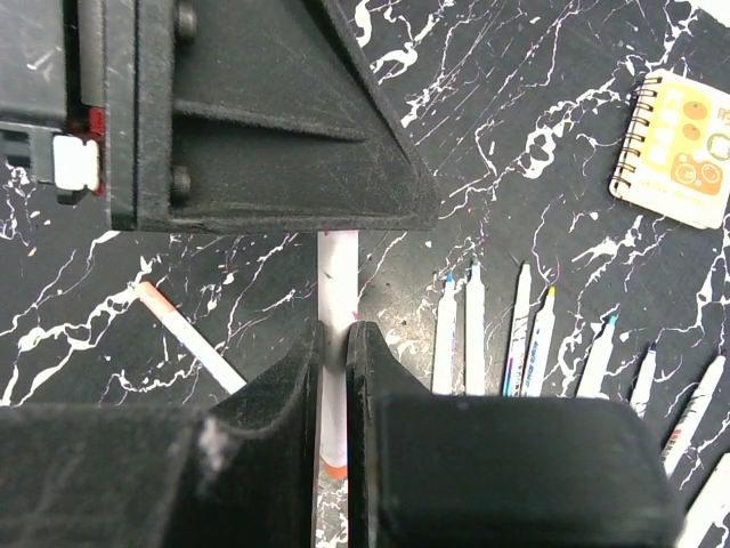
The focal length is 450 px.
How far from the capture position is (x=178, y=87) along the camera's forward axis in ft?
0.29

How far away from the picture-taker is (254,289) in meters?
0.32

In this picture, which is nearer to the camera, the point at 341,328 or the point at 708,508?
the point at 341,328

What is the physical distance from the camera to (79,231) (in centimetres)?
32.7

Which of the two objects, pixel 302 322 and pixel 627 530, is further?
pixel 302 322

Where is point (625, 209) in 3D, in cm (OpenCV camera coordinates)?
(19.4, -5.1, 33.2)

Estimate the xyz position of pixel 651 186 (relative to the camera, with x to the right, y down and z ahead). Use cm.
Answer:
(20.7, -6.6, 32.2)

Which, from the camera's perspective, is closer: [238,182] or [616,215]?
[238,182]

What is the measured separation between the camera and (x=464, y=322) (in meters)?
0.32

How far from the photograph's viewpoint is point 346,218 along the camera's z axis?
0.385 feet

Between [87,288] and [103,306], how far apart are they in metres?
0.02

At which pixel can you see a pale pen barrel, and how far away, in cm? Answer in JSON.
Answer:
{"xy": [338, 268], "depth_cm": 13.8}

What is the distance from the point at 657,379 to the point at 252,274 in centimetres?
29.8

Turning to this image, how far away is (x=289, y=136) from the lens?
105 mm

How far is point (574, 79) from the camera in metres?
0.34

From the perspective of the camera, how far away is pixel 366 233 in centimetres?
32.8

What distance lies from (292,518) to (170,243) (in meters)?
0.29

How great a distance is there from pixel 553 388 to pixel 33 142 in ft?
1.05
